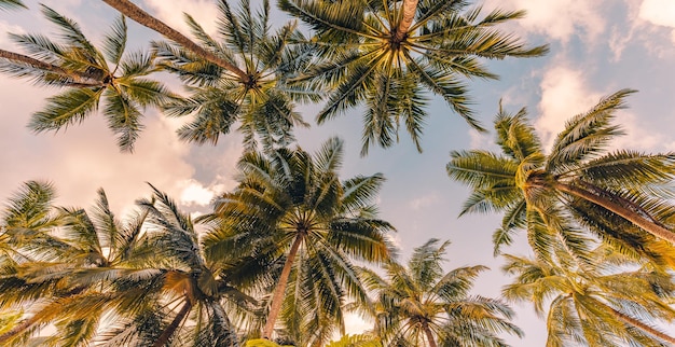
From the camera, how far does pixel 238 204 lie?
34.5ft

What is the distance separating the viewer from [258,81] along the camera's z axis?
39.5 feet

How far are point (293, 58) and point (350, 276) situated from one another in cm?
764

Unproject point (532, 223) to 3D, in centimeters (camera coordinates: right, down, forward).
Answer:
(684, 176, 1178)

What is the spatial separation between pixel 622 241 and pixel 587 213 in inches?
48.1

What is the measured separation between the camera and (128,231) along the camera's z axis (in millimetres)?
12992

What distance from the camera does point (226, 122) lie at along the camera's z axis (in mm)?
12766

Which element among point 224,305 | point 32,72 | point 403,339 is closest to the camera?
point 32,72

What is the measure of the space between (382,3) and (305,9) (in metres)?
2.49

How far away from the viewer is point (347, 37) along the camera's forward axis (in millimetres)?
9969

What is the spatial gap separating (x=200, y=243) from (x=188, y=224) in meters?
1.12

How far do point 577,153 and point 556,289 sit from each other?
271 inches

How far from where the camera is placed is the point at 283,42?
1148cm

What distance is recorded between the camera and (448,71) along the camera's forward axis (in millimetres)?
10961

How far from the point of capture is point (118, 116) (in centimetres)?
1205

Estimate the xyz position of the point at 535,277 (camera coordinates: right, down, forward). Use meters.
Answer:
(10.26, 5.40, 17.39)

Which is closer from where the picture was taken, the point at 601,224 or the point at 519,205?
the point at 601,224

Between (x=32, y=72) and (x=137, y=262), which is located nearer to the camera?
(x=32, y=72)

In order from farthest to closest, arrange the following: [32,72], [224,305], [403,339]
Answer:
[403,339] → [224,305] → [32,72]

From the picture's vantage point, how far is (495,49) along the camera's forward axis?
958 cm

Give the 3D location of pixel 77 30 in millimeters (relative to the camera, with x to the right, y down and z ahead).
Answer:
(-7900, -4334, 10172)

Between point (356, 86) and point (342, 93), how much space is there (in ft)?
1.70

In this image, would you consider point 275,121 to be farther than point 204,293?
Yes
